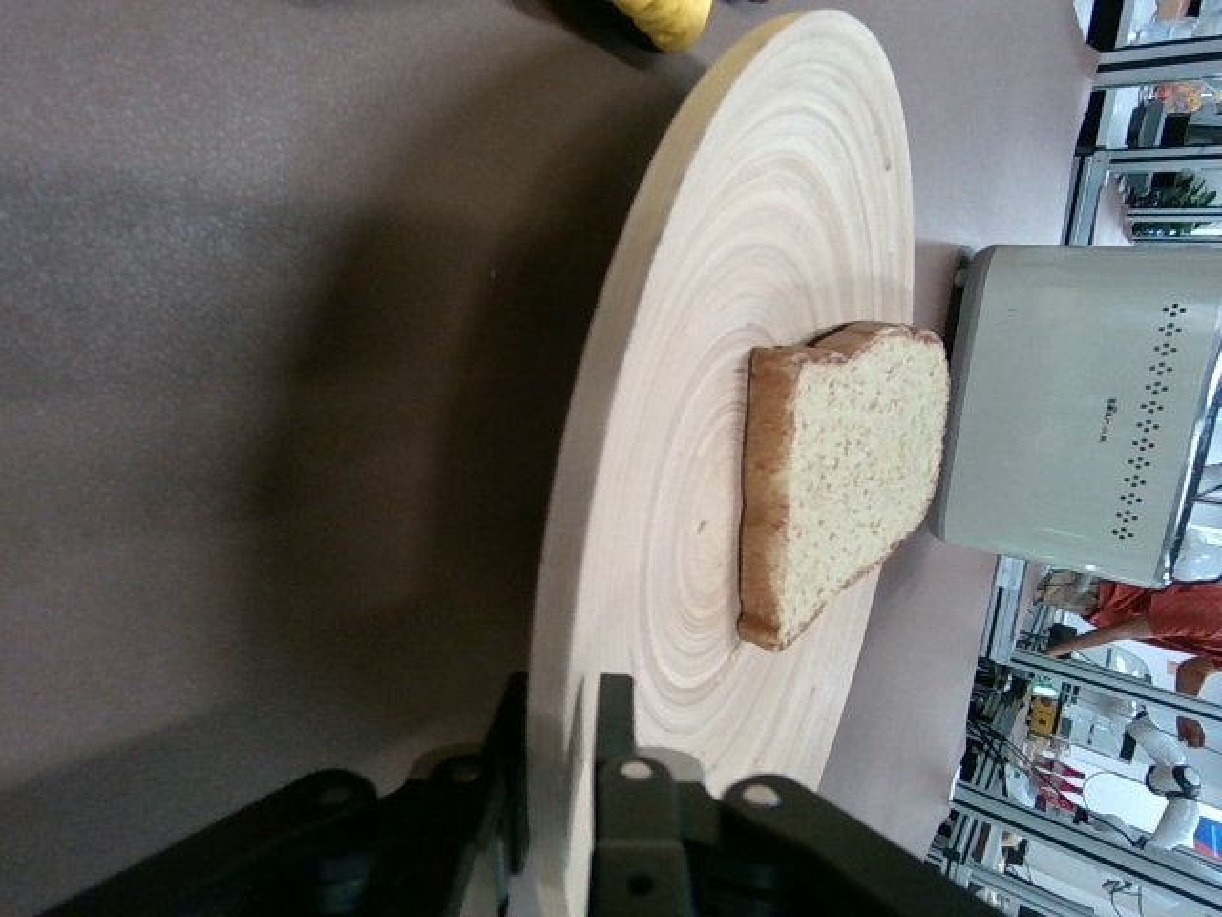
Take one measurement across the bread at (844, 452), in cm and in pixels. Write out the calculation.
True size ≈ 10.9 cm
Edges: (840, 591), (849, 326)
Size in pixels = √((849 - 840)² + (591 - 326)²) = 265 px
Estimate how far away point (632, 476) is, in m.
0.188
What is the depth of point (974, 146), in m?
0.552
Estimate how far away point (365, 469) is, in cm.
15.2
